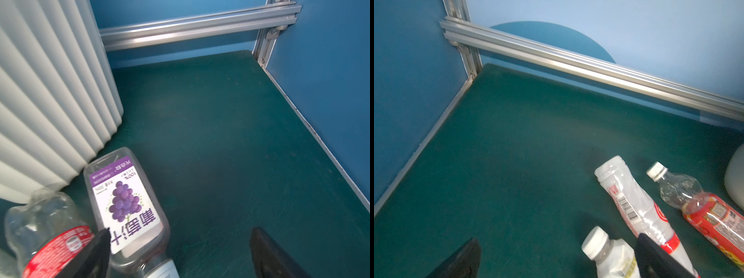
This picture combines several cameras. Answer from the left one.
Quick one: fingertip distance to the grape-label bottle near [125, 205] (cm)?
11.6

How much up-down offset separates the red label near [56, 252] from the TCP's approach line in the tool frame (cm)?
down: 6.7

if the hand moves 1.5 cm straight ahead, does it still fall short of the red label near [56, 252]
yes

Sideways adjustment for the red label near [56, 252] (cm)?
left: 10.8

